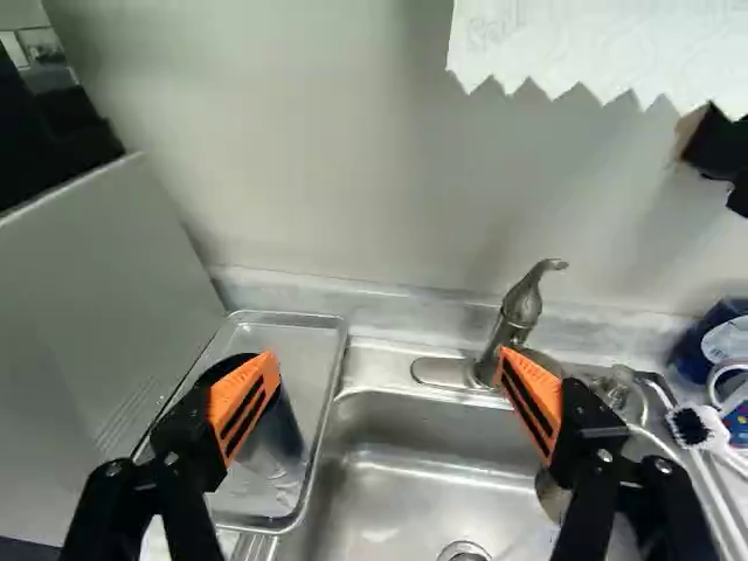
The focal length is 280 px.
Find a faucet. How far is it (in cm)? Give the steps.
Location: (520, 310)
Edge pixels: (501, 310), (532, 327)
Apparent span = sqrt((532 - 501)^2 + (327 - 310)^2) = 35 px
Actual span: about 4.4 cm
Distance = focal length * actual span / apparent span = 280 * 4.4 / 35 = 35.2 cm
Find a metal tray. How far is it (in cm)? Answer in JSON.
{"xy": [307, 341], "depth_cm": 52.1}
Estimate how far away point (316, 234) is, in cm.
45.7
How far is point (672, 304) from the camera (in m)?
0.459
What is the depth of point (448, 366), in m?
0.485
